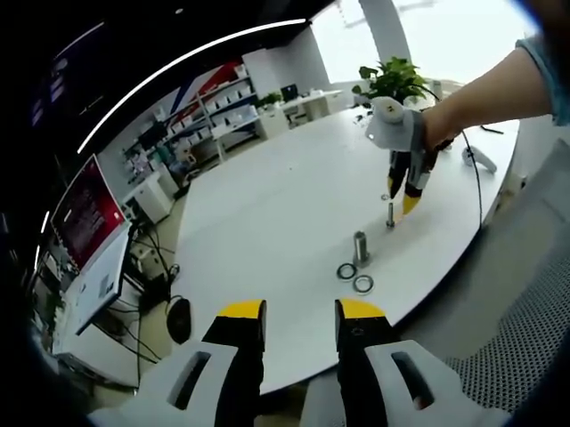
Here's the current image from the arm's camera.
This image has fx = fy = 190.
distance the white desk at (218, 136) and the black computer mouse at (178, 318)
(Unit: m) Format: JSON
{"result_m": 2.725}
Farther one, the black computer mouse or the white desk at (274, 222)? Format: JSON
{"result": "white desk"}
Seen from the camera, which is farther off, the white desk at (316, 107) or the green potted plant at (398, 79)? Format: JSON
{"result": "white desk"}
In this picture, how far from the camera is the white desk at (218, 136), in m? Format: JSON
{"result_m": 2.452}
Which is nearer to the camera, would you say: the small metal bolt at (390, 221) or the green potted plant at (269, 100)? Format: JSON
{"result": "small metal bolt"}
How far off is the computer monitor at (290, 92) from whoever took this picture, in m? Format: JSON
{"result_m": 3.069}
